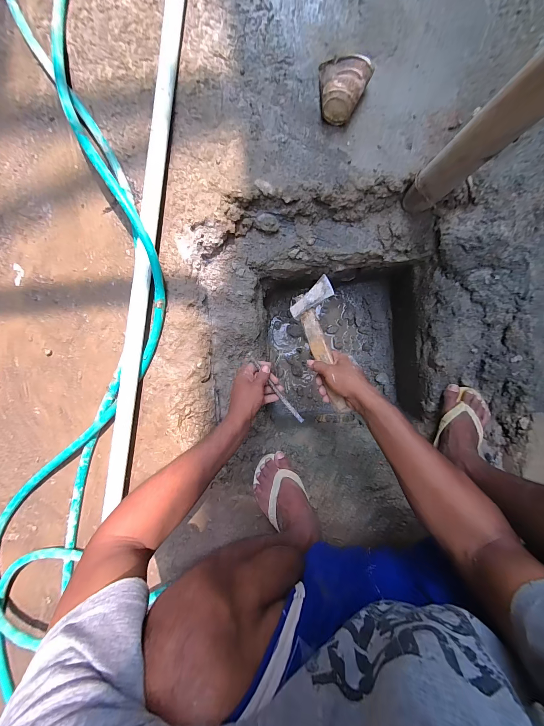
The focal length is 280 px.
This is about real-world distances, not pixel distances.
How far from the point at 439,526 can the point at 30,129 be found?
102.8 cm

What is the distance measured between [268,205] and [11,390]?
2.293 feet

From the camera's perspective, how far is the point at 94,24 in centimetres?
55.9

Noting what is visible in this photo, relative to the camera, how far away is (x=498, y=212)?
1.830 ft

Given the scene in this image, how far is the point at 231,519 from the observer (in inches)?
24.51

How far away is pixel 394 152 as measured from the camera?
556 millimetres

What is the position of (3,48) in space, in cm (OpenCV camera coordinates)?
(-55.5, -64.8, 57.7)

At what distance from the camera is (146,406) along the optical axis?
61.2 centimetres

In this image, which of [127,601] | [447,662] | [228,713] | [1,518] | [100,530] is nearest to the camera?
[228,713]

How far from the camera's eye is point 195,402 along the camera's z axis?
0.630 m

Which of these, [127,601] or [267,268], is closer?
[127,601]

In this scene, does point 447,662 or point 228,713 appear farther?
point 447,662

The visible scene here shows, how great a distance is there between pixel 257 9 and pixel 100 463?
3.228 ft

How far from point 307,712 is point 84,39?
103.4 centimetres

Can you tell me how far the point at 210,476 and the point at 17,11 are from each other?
38.57 inches

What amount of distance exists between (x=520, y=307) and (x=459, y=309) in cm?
10.4

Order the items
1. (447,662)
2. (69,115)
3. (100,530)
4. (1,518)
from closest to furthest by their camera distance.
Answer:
(447,662) < (100,530) < (69,115) < (1,518)

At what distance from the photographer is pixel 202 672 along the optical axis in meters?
0.191

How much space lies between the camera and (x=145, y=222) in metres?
0.550

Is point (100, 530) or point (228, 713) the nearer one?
point (228, 713)

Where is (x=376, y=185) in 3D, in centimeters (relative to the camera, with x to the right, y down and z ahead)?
(21.5, -36.5, 57.7)

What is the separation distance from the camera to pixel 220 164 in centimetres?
57.5

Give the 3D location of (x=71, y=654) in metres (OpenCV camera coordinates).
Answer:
(-0.144, 0.209, 0.201)
